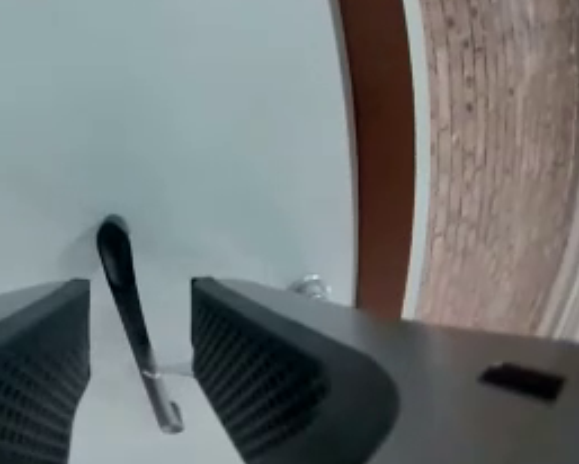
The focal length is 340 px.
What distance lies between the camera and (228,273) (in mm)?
142

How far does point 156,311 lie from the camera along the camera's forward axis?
14.1 cm

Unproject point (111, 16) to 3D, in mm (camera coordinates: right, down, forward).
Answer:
(-51, -66, 81)

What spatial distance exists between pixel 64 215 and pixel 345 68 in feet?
0.707

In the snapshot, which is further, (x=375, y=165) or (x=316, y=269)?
(x=375, y=165)

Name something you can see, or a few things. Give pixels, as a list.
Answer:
- dark handle (131, 307)

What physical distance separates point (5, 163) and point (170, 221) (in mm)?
64

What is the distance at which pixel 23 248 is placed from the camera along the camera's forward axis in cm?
10.5

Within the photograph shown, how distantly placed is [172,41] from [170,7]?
0.037 ft

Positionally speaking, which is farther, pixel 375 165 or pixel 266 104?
pixel 375 165

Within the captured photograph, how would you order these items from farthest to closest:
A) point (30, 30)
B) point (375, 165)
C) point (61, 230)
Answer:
point (375, 165) > point (61, 230) > point (30, 30)

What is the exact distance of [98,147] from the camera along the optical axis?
0.099 metres

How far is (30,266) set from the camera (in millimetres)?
109

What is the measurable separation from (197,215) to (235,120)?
0.038 m

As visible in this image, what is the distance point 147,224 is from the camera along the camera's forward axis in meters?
0.119

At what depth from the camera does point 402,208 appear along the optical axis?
26.1cm

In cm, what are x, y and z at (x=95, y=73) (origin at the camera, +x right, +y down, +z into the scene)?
(-5.9, -4.9, 8.7)

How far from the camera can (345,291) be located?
0.571 ft
